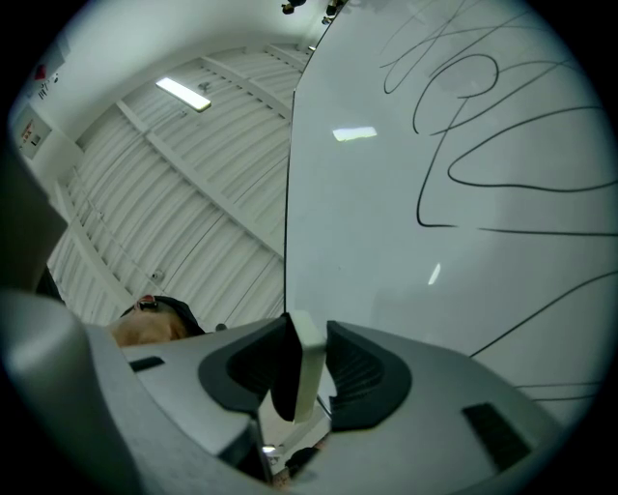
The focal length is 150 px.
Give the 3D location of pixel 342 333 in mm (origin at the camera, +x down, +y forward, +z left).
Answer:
(57, 83, -23)

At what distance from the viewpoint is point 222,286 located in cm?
142.4

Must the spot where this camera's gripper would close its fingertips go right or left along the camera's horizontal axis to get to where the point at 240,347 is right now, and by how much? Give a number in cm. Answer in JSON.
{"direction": "left", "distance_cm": 2.5}

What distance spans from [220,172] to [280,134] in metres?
1.054

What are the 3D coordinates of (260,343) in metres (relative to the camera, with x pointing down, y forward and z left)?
(0.057, 0.072, 0.027)

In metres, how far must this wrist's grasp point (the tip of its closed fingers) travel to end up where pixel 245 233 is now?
1.634

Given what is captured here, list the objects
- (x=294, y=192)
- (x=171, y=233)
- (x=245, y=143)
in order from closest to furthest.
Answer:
(x=294, y=192), (x=171, y=233), (x=245, y=143)

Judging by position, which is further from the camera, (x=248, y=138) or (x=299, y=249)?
(x=248, y=138)

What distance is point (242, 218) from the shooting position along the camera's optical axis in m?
1.420

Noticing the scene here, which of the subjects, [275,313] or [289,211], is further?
[275,313]

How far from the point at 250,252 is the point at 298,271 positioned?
1377 millimetres

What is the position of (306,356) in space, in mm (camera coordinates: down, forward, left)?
(81, 90, 0)

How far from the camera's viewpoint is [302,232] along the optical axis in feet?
1.120

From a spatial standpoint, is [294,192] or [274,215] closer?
[294,192]

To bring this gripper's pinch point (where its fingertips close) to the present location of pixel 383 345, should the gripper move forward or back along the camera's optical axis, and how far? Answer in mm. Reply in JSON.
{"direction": "back", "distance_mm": 47}

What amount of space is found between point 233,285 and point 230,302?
0.190m

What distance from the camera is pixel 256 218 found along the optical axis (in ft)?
5.306

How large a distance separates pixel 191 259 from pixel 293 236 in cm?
150.3

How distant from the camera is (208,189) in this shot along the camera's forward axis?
1280 mm

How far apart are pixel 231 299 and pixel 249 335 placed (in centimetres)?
168.4

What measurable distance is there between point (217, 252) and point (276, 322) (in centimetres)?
164.2

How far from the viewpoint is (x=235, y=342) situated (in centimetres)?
6.1

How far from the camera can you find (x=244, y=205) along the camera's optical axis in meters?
1.571

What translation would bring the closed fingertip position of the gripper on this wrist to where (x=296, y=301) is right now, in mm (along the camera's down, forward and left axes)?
(91, 248, 18)

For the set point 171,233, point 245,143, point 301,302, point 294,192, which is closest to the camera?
point 301,302

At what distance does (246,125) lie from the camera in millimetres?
1628

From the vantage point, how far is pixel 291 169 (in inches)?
18.33
